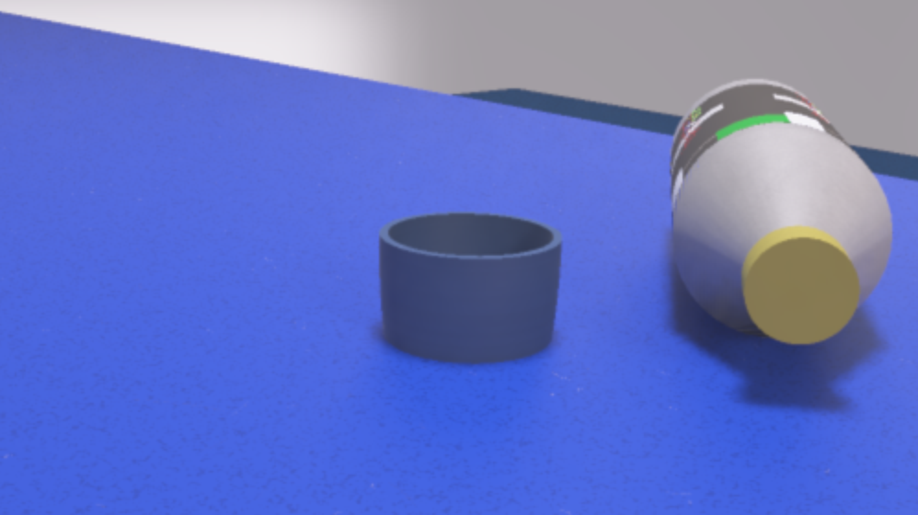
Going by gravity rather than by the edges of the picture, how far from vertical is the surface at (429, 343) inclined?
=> approx. 6°
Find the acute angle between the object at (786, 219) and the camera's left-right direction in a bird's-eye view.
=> approx. 81°
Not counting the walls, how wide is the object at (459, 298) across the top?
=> approx. 5.2 centimeters
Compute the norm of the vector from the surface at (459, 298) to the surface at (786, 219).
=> approx. 9.6 centimeters
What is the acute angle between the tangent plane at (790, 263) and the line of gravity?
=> approx. 0°
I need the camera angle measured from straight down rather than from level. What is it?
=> approx. 74°
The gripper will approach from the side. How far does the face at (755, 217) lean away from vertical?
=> approx. 41°
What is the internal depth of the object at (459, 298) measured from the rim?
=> approx. 2.6 centimeters
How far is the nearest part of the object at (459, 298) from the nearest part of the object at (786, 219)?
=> approx. 3.7 centimeters
